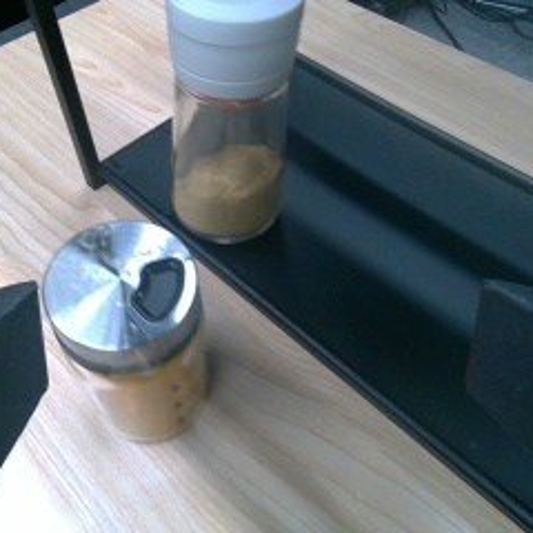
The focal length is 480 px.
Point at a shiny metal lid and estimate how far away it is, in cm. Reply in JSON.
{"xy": [127, 323], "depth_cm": 15.2}
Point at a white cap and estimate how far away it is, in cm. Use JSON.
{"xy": [236, 47], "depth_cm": 18.4}
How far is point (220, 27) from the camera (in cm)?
17.9
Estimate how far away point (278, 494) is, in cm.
21.5
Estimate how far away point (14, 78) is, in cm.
39.5
